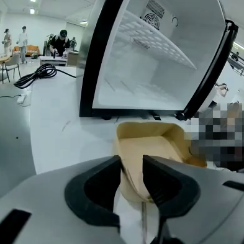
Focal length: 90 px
Question: Between the container @ (149,139) and the spot at (105,122), which is nearer the lens?
Answer: The container @ (149,139)

Question: Has the spot at (116,89) got more than 48cm of space between it and the camera?
Answer: Nope

Question: Depth order question: does the spot at (137,135) come after the spot at (143,97) going away from the camera?
Answer: Nope

Question: Less than 10cm between the lens and the spot at (125,97)?
Answer: Nope

Question: Now find how far the spot at (185,54) is from the container @ (149,139).
Answer: 41cm

